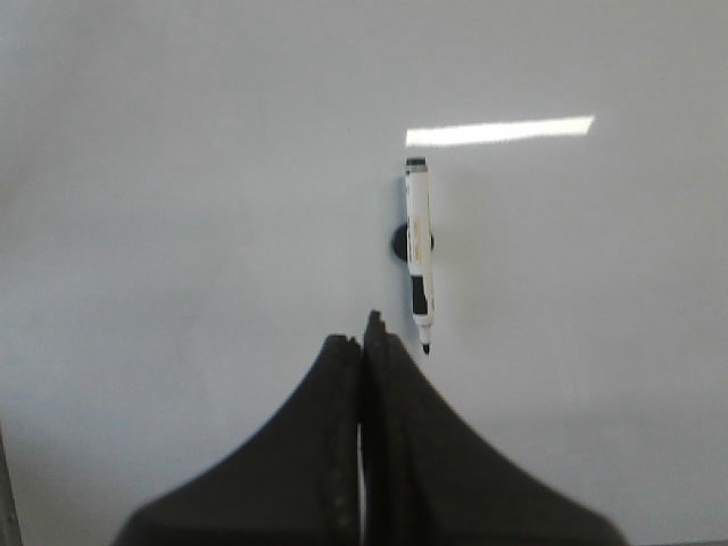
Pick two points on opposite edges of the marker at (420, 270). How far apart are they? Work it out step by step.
Actual size: about 13.1 cm
Edges: (416, 158), (423, 349)
Size in pixels = sqrt((423 - 416)^2 + (349 - 158)^2) = 191 px
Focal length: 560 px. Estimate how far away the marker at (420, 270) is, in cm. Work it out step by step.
Distance = focal length * actual size / size in pixels = 560 * 13.1 / 191 = 38.4 cm
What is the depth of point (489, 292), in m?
0.401
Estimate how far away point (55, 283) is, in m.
0.401
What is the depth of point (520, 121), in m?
0.385
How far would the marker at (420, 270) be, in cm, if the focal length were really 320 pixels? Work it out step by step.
Distance = focal length * actual size / size in pixels = 320 * 13.1 / 191 = 21.9 cm
